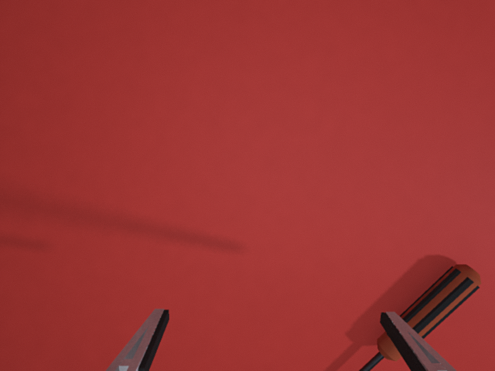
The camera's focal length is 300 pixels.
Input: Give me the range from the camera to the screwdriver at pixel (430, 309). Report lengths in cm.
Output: 15.5 centimetres.
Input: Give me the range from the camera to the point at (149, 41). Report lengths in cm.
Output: 13.9 centimetres.
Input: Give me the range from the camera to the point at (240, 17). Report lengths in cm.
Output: 13.7 centimetres.
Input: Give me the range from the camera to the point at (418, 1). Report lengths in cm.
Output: 13.6 centimetres.
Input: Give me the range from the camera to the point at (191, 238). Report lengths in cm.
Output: 15.9 centimetres.
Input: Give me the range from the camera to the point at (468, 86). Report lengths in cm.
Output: 14.4 centimetres.
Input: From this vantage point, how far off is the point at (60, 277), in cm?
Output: 16.4 centimetres.
